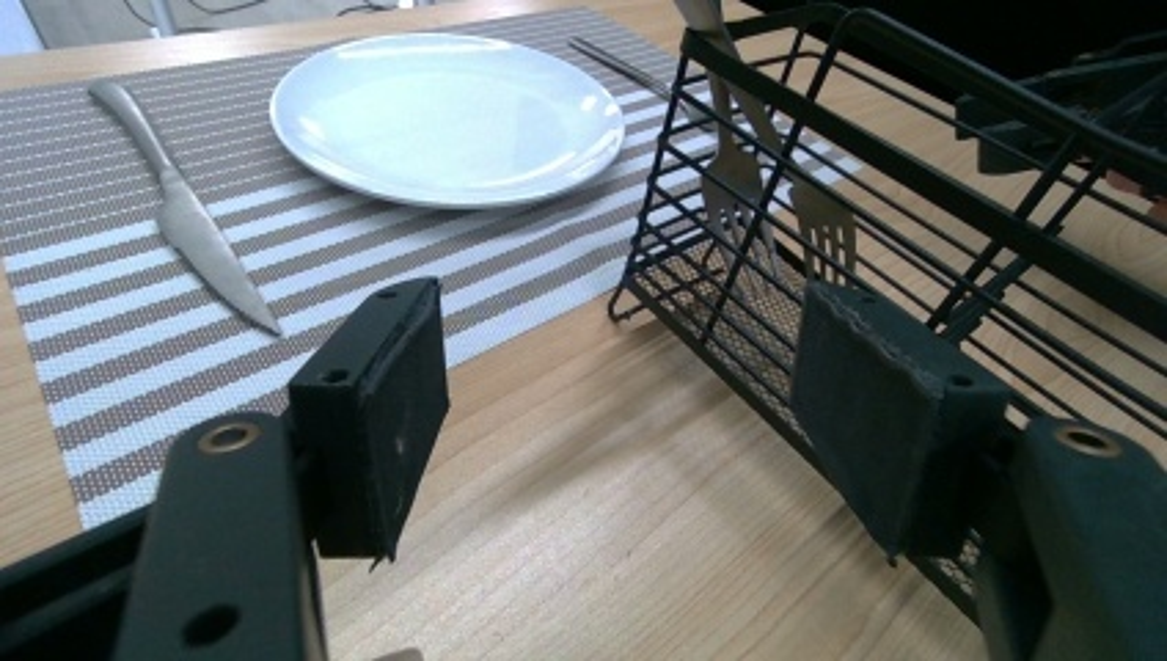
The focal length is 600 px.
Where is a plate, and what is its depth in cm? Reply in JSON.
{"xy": [447, 119], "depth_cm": 36.1}
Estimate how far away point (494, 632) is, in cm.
17.7
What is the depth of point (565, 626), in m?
0.180
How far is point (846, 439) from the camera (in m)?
0.092
